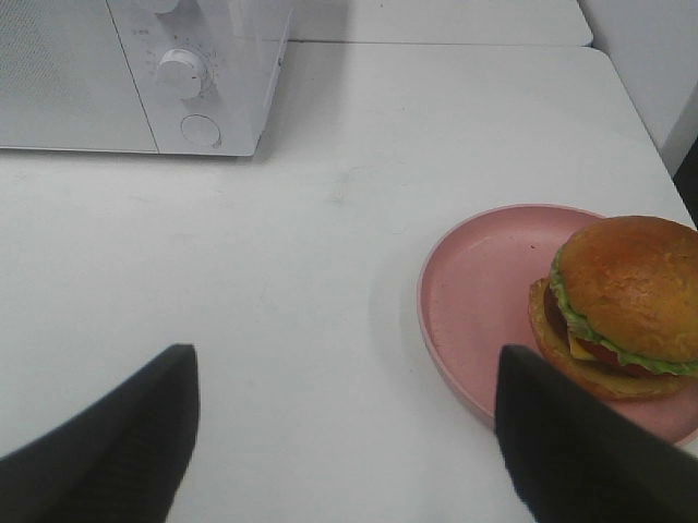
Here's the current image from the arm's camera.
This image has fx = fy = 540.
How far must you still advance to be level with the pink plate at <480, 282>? 29 centimetres
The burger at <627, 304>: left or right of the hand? right
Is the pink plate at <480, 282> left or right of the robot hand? right
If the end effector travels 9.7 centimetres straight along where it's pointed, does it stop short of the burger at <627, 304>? yep
